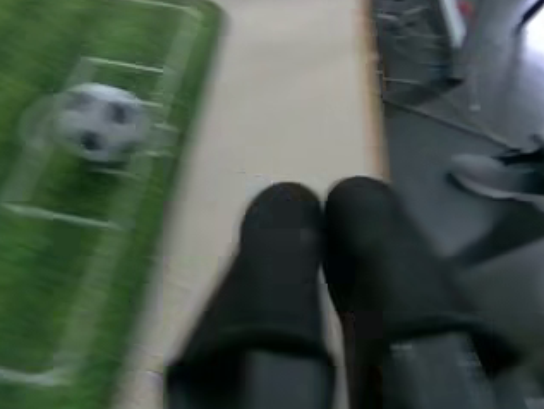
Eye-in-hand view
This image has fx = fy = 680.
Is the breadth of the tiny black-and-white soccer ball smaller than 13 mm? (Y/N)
N.
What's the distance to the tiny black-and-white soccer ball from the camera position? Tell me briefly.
193 mm, roughly.
